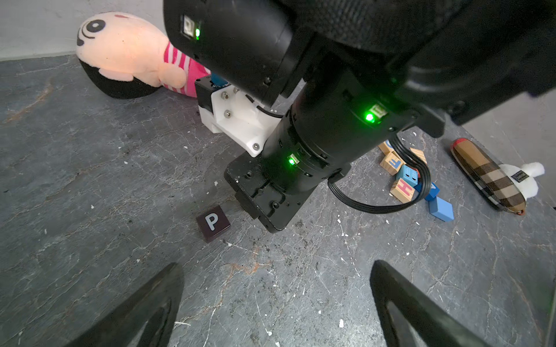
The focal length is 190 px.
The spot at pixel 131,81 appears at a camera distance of 25.2 cm.
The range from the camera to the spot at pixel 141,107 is 29.4 cm.
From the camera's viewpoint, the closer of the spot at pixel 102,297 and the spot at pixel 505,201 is the spot at pixel 102,297.
